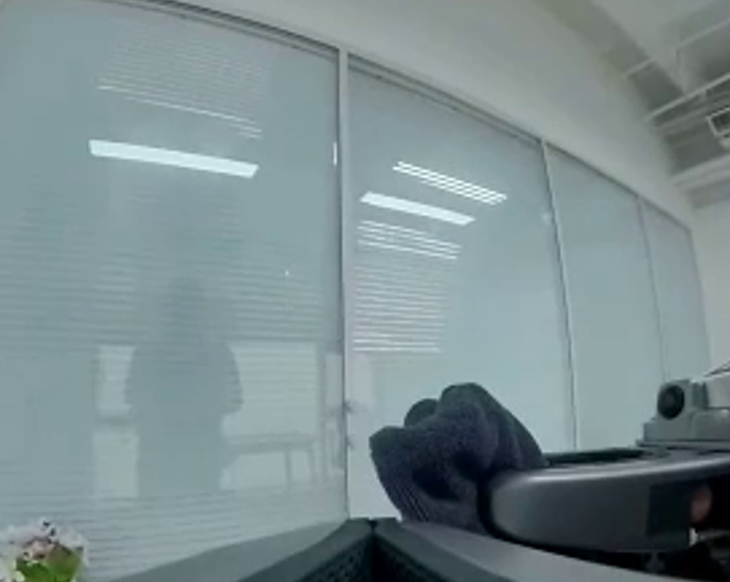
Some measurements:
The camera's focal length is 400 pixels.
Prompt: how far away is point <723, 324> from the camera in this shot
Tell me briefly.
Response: Point <723, 324> sits about 242 centimetres away.

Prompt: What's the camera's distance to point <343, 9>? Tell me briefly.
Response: 130 centimetres, roughly.

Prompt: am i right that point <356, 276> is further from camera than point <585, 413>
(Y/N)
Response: N

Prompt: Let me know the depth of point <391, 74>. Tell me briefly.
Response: It's 135 centimetres away.

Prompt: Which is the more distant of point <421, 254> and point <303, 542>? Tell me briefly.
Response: Point <421, 254> is further away.

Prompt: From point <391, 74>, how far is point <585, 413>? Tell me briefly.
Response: It comes to 154 centimetres.

